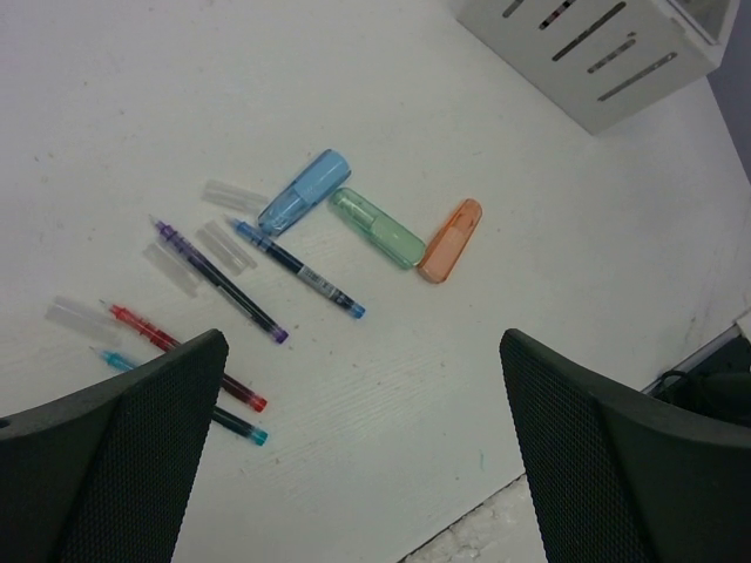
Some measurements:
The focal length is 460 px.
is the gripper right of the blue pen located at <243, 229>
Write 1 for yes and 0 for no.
1
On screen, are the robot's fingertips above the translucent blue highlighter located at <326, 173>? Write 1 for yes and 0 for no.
0
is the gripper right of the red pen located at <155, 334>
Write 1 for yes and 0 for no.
1
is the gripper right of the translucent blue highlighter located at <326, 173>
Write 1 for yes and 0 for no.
1
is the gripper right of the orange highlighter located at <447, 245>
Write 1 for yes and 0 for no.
0
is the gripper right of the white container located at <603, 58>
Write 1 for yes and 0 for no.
0
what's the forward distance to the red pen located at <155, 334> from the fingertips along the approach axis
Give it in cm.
8.9cm
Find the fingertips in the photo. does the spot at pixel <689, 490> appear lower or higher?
lower
